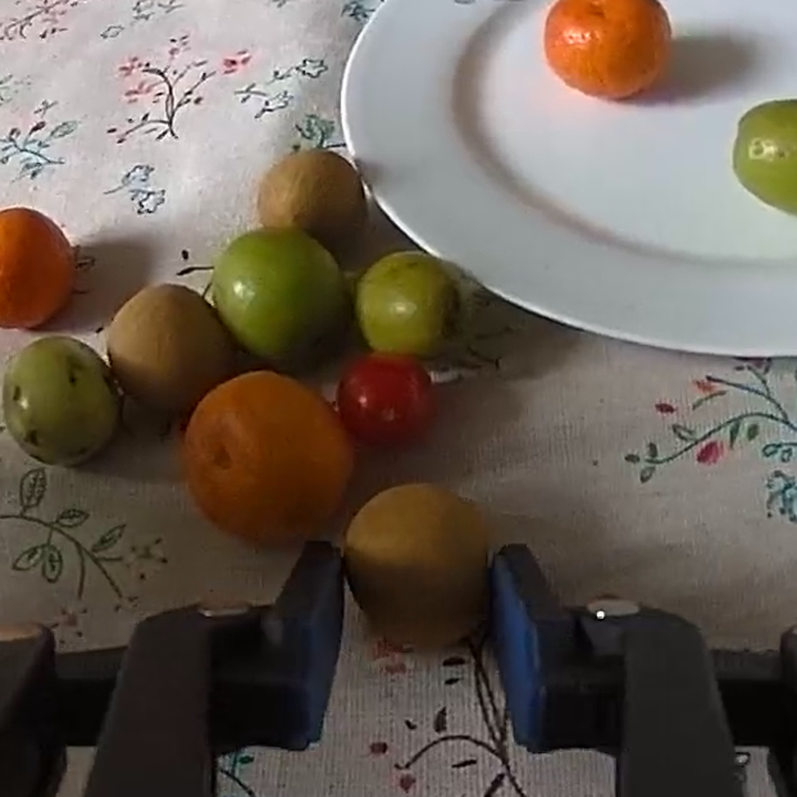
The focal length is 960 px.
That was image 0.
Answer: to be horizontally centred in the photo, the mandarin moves left.
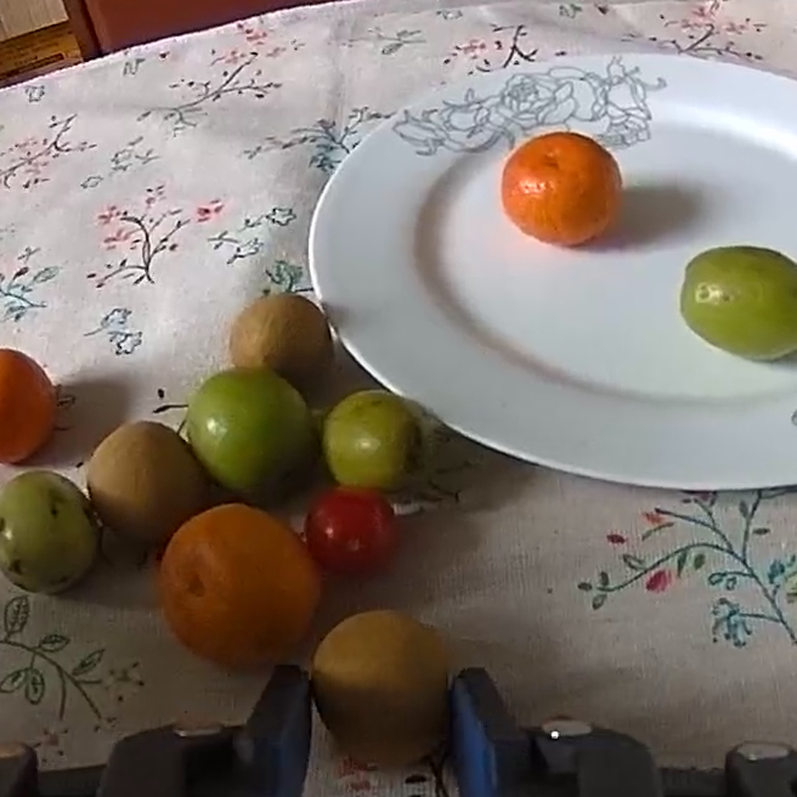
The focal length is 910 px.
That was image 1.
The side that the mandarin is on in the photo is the right.
